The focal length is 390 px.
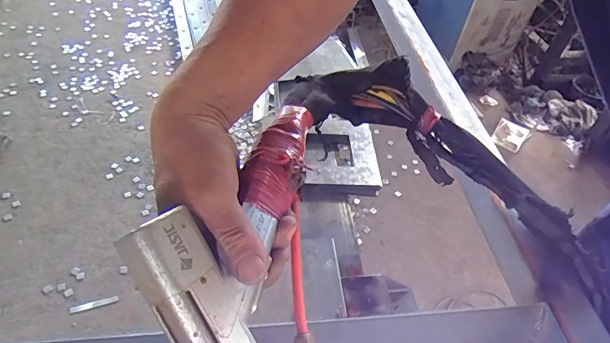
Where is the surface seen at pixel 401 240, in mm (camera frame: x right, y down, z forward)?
(346, 248, 1407)

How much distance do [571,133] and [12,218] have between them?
2280mm

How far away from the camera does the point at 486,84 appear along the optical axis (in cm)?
199.2

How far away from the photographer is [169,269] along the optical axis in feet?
0.726

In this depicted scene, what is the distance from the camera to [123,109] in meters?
1.689

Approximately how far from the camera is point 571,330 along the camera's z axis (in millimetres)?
355

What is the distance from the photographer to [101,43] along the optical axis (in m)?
1.972

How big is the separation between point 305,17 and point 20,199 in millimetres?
1468

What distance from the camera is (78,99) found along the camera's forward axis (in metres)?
1.684

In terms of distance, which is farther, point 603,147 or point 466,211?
point 603,147

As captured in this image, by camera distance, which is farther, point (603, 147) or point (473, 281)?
point (603, 147)

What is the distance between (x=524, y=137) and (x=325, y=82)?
1.705 metres

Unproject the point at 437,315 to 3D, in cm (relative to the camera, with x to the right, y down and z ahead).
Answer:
(11.8, 12.9, 35.2)

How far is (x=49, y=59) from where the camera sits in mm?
1839

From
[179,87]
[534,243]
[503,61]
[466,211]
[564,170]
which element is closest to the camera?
[179,87]

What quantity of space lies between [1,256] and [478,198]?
4.638 ft

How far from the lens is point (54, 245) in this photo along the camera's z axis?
4.206 ft

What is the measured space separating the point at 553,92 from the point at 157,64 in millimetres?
1987

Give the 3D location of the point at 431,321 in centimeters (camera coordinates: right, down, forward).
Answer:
(11.2, 13.3, 34.8)

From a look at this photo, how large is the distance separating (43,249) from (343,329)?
4.186 feet

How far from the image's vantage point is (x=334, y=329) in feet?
1.114

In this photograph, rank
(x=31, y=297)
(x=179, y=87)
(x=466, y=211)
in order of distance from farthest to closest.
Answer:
1. (x=466, y=211)
2. (x=31, y=297)
3. (x=179, y=87)

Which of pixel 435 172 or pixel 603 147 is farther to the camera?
pixel 603 147
